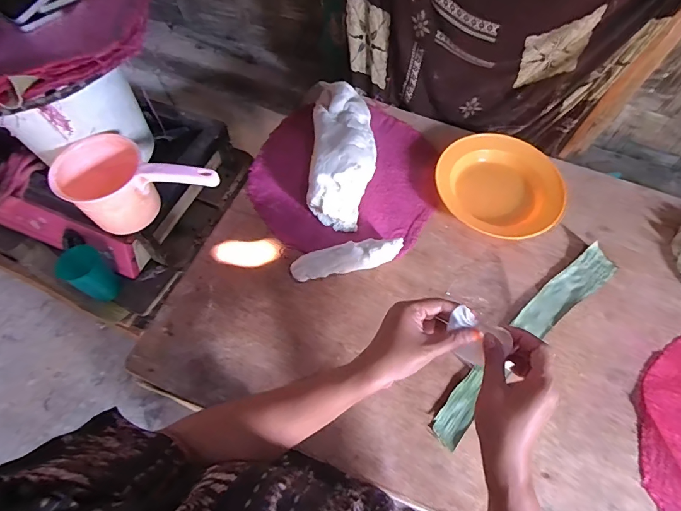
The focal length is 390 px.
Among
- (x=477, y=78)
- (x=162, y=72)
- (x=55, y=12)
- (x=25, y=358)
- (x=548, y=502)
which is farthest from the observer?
(x=25, y=358)

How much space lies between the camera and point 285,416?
0.392 m

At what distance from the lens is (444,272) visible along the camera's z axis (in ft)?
2.082

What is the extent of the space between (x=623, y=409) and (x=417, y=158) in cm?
50.7

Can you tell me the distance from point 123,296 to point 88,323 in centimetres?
90.0

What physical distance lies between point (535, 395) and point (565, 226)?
1.405 ft

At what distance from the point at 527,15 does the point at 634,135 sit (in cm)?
44.3

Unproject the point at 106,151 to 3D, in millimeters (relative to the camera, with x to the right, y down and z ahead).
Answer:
(-412, -183, 687)

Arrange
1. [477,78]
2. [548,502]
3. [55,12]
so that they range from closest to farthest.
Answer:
[548,502] → [55,12] → [477,78]

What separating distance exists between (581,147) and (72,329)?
178.5cm

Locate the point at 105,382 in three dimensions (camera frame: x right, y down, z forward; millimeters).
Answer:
(-841, 455, 1398)

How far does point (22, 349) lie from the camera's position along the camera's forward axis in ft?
4.963

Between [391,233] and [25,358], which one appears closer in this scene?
[391,233]

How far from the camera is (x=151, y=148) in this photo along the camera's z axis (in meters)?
0.813

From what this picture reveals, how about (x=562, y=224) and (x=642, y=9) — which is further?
(x=562, y=224)

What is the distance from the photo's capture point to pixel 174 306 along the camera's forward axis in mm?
587

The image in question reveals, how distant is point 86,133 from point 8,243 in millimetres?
481

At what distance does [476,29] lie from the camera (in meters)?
0.644

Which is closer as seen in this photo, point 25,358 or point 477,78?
point 477,78

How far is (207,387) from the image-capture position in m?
0.535

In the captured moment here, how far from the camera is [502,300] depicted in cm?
62.0

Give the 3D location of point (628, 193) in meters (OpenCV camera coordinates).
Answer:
(0.542, -0.116, 0.735)

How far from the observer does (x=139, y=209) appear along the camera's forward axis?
67.9cm
